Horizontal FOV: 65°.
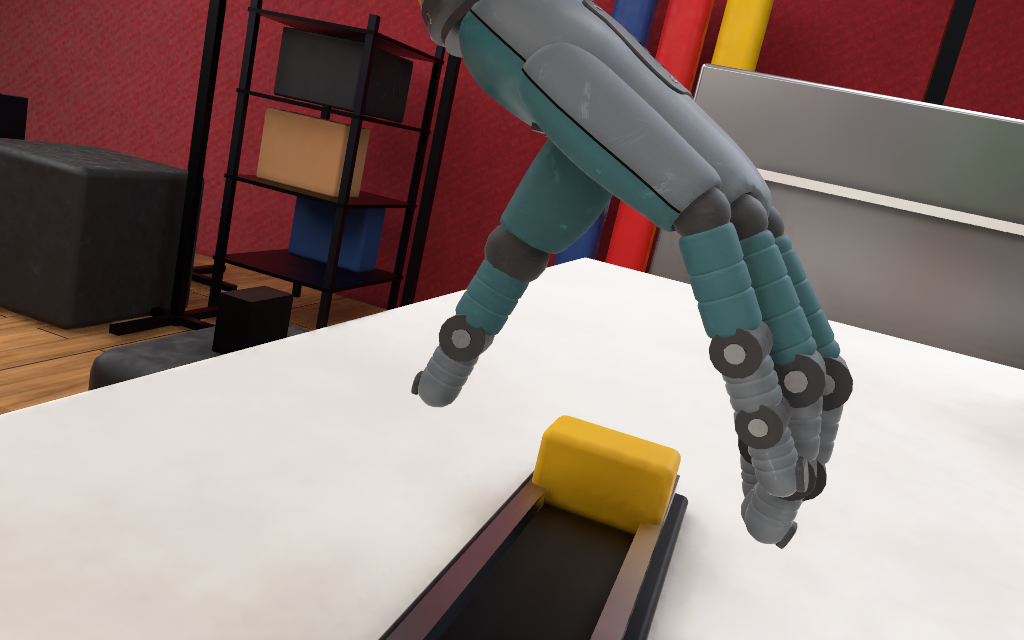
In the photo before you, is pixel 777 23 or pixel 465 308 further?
pixel 777 23

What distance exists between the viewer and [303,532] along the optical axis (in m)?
0.284

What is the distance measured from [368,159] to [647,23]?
1.492 m

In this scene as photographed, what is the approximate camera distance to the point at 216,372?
0.420 m

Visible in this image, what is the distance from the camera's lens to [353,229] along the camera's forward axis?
11.181 ft

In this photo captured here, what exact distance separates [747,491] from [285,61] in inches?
124.96

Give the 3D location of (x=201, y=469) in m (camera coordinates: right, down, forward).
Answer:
(-0.121, 0.058, 0.313)

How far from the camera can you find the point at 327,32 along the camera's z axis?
316.9 centimetres

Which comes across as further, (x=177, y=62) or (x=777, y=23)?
(x=177, y=62)

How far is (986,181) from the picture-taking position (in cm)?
147.9

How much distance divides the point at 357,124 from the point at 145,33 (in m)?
2.015

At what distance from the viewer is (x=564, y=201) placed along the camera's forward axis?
0.262m

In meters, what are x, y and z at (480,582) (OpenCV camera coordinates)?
(-0.010, 0.085, 0.260)

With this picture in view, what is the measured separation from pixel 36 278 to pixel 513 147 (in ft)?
6.519

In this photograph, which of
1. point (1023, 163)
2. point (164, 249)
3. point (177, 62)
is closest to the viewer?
point (1023, 163)

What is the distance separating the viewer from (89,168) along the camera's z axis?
2585 millimetres

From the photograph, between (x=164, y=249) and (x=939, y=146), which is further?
(x=164, y=249)

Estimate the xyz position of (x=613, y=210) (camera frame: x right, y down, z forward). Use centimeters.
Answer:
(45.1, -48.7, 356.3)

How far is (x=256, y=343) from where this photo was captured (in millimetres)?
1325

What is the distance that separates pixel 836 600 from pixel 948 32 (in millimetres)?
2396

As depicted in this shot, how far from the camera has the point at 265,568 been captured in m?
0.257

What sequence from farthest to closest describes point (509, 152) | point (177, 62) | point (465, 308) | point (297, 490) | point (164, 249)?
point (177, 62), point (509, 152), point (164, 249), point (297, 490), point (465, 308)

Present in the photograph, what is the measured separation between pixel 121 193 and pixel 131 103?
1879 mm
